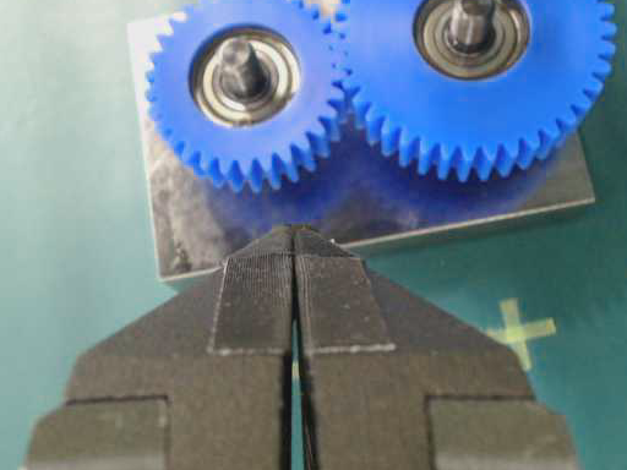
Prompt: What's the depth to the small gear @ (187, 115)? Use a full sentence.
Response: In this image, the depth of the small gear @ (187, 115) is roughly 23.7 centimetres.

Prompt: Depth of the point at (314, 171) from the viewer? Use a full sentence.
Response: The camera is separated from the point at (314, 171) by 27.2 centimetres.

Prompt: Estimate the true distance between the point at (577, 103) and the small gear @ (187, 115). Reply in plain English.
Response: Straight-line distance, the point at (577, 103) to the small gear @ (187, 115): 11.3 centimetres.

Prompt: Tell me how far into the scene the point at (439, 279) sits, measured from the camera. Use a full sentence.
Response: The z-distance from the camera to the point at (439, 279) is 28.3 centimetres.

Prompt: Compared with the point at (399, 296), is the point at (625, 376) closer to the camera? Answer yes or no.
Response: no

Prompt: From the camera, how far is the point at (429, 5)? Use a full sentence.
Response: The camera's distance to the point at (429, 5) comes out to 24.2 centimetres.

